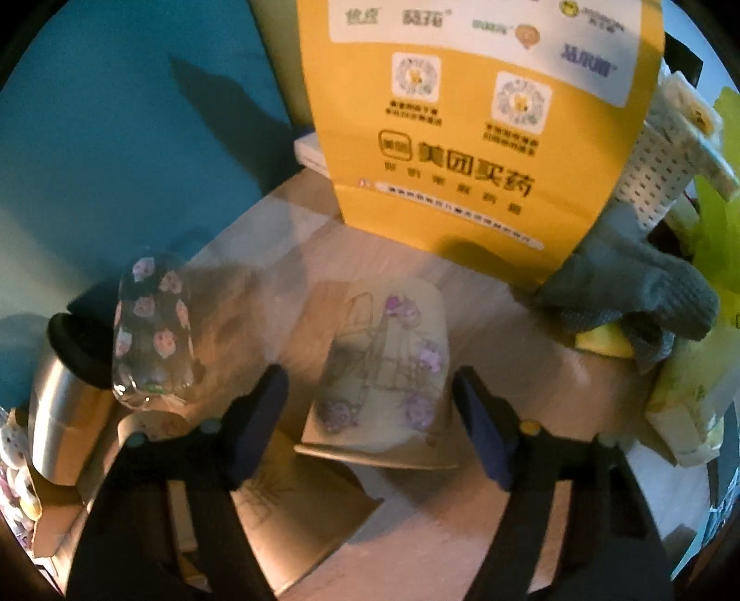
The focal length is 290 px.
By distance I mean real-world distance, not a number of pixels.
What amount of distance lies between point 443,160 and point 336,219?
12.1cm

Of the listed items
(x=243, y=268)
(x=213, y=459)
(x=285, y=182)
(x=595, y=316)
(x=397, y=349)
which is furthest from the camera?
(x=285, y=182)

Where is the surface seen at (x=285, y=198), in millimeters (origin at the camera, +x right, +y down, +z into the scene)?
(-76, -93, 242)

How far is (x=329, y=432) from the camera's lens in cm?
9.2

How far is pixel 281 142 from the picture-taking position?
23.6cm

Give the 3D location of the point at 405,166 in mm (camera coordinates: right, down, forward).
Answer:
(18, -68, 133)

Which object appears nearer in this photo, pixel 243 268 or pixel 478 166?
pixel 478 166

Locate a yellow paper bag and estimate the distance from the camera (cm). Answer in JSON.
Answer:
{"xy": [477, 139], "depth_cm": 9.9}

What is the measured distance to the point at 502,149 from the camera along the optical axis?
0.097 meters

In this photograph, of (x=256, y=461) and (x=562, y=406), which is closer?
(x=256, y=461)

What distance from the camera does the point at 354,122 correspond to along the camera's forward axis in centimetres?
12.1

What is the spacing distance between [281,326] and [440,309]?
0.108 m

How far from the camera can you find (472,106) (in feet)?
0.289

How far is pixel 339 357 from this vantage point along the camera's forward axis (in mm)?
113

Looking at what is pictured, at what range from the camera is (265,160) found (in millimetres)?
231

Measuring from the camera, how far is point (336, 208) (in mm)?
227

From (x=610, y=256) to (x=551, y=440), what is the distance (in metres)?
0.126

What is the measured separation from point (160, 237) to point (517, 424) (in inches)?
10.15

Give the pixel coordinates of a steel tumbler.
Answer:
(60, 416)

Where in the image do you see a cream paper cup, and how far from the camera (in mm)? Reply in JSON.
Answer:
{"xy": [389, 365], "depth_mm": 104}
